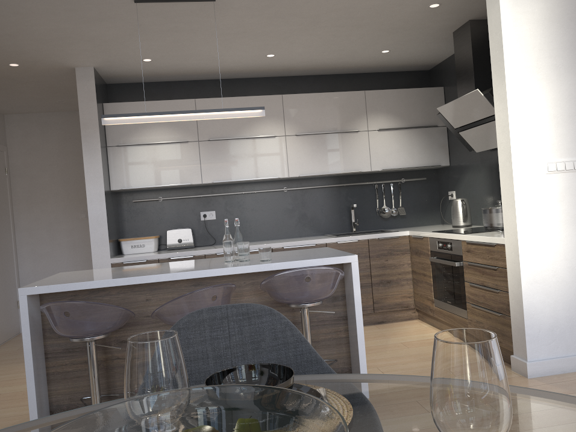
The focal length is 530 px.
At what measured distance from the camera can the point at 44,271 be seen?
6.24m

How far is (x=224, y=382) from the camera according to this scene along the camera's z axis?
39.7 inches

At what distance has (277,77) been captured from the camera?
17.8ft

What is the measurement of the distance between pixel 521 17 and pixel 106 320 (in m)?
2.95

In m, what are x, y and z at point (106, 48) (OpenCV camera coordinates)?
(-1.40, -1.29, 4.15)

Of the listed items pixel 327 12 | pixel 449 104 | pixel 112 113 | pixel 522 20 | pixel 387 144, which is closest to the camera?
pixel 522 20

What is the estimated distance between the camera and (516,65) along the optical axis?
10.6 ft

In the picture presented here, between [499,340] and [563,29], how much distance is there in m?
2.02

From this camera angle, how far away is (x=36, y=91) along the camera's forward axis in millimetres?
5279

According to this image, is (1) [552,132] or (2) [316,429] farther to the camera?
(1) [552,132]

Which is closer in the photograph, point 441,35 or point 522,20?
point 522,20

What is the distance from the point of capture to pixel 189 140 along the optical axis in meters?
4.99

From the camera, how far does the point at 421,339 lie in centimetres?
433

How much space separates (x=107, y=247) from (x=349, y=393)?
12.9ft

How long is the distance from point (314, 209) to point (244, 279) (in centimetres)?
240

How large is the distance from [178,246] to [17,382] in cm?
174

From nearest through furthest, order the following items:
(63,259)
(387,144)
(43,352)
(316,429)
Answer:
(316,429) → (43,352) → (387,144) → (63,259)

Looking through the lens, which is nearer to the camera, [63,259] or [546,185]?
[546,185]

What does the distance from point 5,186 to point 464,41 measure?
502 centimetres

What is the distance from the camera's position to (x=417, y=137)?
531 cm

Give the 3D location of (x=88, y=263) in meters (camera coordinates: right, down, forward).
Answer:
(-2.35, 0.56, 6.31)

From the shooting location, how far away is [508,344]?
11.3 ft

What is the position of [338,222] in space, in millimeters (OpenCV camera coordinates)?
(521, 69, 5522)
